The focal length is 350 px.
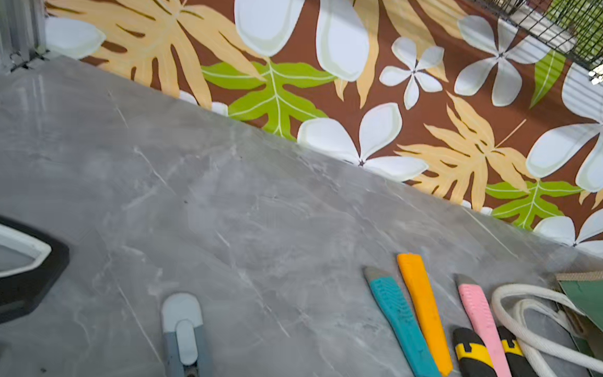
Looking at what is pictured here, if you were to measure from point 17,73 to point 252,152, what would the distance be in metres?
0.26

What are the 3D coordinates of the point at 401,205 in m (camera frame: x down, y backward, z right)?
(0.024, -0.527, 0.157)

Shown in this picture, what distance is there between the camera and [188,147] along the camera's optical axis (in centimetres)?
47.2

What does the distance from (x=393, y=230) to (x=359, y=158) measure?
164 mm

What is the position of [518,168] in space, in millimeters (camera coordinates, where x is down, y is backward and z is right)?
(-35, -567, 390)

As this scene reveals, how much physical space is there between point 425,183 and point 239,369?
1.459 ft

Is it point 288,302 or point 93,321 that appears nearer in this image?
point 93,321

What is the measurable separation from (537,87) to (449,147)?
0.518 feet

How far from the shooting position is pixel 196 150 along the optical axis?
0.47 meters

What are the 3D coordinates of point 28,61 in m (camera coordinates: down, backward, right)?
(-0.143, -0.521, -0.323)

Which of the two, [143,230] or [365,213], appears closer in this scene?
[143,230]

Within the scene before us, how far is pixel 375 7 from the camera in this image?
46.5 centimetres

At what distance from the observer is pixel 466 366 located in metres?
0.33

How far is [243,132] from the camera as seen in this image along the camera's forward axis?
21.03 inches

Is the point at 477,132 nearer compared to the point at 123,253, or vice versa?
the point at 123,253

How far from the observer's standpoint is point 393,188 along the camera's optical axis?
0.55 metres

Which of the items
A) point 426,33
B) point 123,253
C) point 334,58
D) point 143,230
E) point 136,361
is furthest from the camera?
point 334,58

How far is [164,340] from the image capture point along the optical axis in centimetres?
29.7

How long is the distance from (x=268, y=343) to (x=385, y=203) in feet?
0.91

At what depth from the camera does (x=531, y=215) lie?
2.039 ft

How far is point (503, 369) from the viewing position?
1.122 feet

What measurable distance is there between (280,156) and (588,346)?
50.8cm

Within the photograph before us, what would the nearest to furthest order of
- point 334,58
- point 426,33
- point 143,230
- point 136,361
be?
point 136,361, point 143,230, point 426,33, point 334,58
